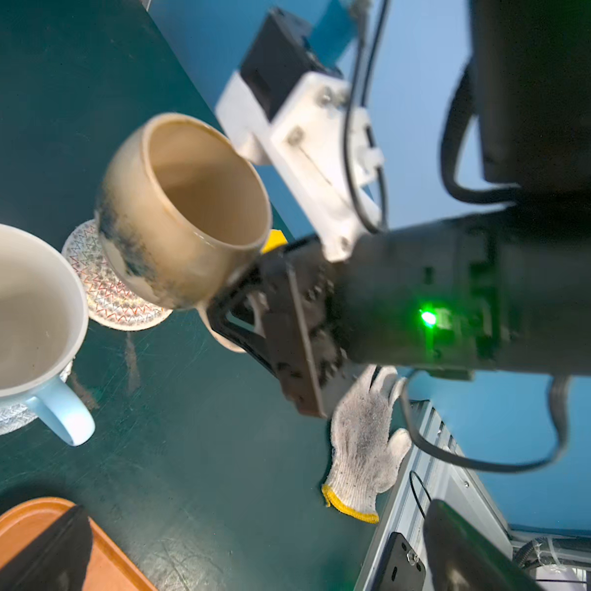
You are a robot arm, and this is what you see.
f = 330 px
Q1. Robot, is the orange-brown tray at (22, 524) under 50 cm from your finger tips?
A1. yes

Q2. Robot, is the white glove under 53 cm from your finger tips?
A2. yes

